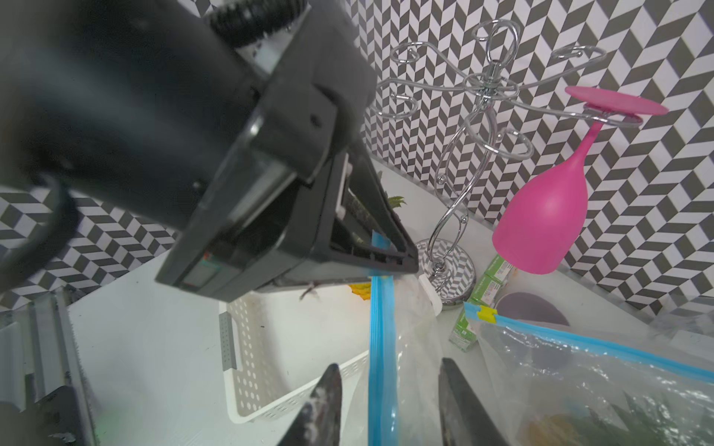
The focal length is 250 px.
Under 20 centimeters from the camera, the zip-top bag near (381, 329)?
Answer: yes
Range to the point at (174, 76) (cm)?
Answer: 5.7 centimeters
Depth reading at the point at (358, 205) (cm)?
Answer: 12.7 centimeters
